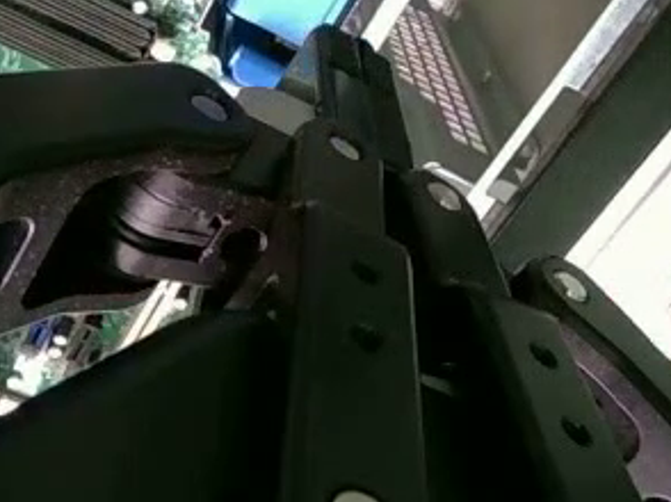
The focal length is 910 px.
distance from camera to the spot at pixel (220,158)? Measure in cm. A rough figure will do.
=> Approximately 11 cm.
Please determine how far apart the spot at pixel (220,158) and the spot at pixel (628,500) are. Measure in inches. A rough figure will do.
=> Approximately 2 in.
